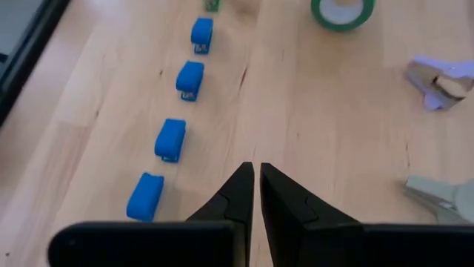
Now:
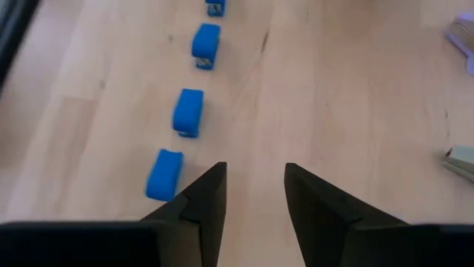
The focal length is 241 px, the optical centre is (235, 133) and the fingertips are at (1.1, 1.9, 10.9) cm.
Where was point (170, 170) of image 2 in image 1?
[150, 193]
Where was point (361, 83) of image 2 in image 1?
[329, 115]
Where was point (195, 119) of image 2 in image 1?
[176, 146]
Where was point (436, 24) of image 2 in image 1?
[396, 65]
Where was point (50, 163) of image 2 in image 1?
[43, 184]
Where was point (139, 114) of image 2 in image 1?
[127, 140]
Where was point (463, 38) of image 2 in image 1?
[419, 77]
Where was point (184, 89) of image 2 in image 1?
[168, 118]
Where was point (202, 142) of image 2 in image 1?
[182, 167]
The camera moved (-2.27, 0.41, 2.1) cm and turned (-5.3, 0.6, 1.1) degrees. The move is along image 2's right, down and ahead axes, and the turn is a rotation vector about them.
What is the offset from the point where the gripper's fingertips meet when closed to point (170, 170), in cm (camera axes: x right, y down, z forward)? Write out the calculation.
Match in image 1: (150, 193)
Lens distortion: small
Corrected for the turn = (150, 193) rotated by (5.3, -0.6, -1.1) degrees = (150, 172)
Parallax in x = 150 − 170 = -20 px
Pixels from centre = 150 − 235 = -85 px
Depth = (focal length × move right − pixels from centre × move ahead) / parallax = (241 × (-2.27) − (-85) × 2.1) / (-20) = (-547.07 − (-178.5)) / (-20) = -368.57 / (-20) = 18.4 cm
Right of the camera = (x − centre x) × depth / focal length = (170 − 235) × 18.4 / 241 = -5.0 cm
Down from the camera = (y − centre y) × depth / focal length = (170 − 133) × 18.4 / 241 = 2.8 cm
Offset = (right, down, depth) − fingertips = (-5.0, 2.8, 18.4) − (1.1, 1.9, 10.9) = (-6.1, 0.9, 7.5) cm
Between the fingers? no
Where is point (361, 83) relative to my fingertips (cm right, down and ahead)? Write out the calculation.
Match in image 1: (329, 115)
Lens distortion: small
Corrected for the turn = (329, 115) rotated by (5.3, -0.6, -1.1) degrees = (327, 91)
Parallax in x = 327 − 361 = -34 px
Pixels from centre = 327 − 235 = 92 px
Depth = (focal length × move right − pixels from centre × move ahead) / parallax = (241 × (-2.27) − 92 × 2.1) / (-34) = (-547.07 − 193.2) / (-34) = -740.27 / (-34) = 21.8 cm
Right of the camera = (x − centre x) × depth / focal length = (361 − 235) × 21.8 / 241 = 11.4 cm
Down from the camera = (y − centre y) × depth / focal length = (83 − 133) × 21.8 / 241 = -4.5 cm
Offset = (right, down, depth) − fingertips = (11.4, -4.5, 21.8) − (1.1, 1.9, 10.9) = (10.3, -6.4, 10.9) cm
Between the fingers? no
